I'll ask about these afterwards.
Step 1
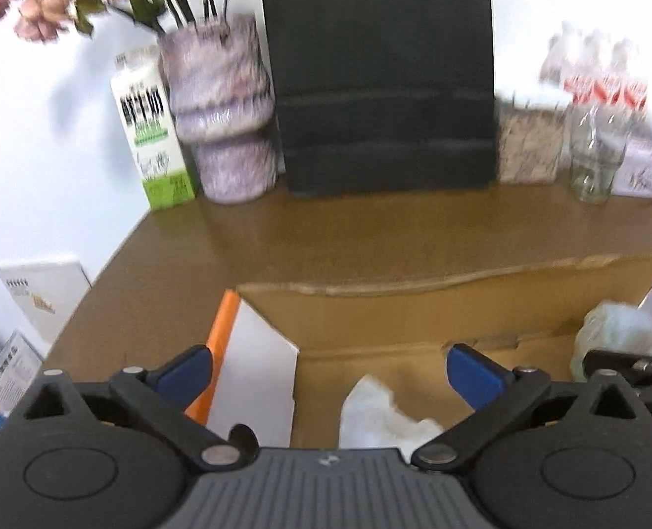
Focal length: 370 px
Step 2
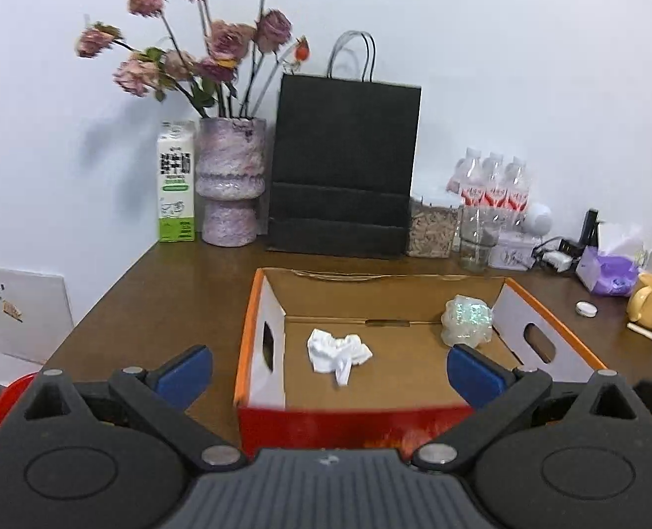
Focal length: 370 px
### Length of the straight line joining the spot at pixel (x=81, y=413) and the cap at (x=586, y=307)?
682mm.

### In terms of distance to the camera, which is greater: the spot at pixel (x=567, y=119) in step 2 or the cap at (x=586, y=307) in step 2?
The spot at pixel (x=567, y=119) in step 2.

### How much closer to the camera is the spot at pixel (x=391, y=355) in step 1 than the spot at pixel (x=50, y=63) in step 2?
344mm.

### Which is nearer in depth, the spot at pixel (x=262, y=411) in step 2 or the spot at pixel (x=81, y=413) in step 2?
The spot at pixel (x=81, y=413) in step 2.

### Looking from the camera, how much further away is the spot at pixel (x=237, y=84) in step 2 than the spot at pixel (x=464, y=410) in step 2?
367mm.

